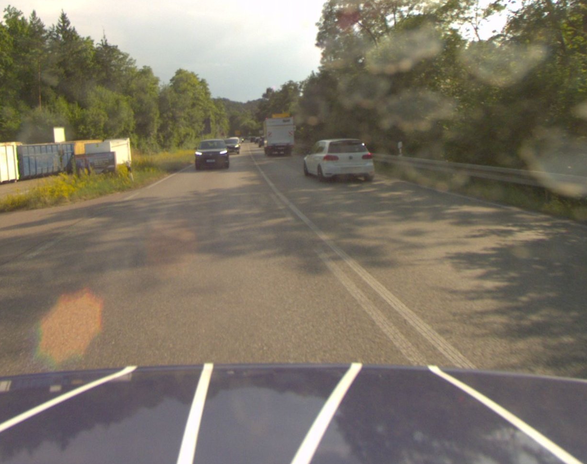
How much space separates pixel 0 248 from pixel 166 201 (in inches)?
200

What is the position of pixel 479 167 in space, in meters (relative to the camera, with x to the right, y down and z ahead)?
(5.36, -2.06, 14.35)

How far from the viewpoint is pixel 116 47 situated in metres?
61.7

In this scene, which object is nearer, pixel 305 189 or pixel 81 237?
pixel 81 237

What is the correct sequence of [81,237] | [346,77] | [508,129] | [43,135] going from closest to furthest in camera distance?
[81,237], [508,129], [346,77], [43,135]

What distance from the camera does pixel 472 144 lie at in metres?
14.0

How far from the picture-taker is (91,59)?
55361 mm

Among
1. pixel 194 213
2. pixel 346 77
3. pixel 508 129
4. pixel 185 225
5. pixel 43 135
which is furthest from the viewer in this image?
pixel 43 135

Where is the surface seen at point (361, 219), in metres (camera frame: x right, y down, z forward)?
(1.21, -0.29, 9.07)

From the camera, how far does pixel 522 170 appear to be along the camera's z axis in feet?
42.3

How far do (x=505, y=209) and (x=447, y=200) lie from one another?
1.44 meters

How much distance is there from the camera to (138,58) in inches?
2484

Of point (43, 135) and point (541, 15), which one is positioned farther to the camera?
point (43, 135)

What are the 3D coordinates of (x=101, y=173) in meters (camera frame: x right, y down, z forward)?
(-8.25, -2.35, 17.39)

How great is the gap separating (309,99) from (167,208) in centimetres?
3082

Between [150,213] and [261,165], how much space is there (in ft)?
51.5

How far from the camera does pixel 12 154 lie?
25008mm

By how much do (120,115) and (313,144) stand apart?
20095mm

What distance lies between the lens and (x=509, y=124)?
1308 cm

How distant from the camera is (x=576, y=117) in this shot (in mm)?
12547

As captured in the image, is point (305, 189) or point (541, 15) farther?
point (541, 15)

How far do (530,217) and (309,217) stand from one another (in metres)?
4.03

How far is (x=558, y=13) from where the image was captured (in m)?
17.0
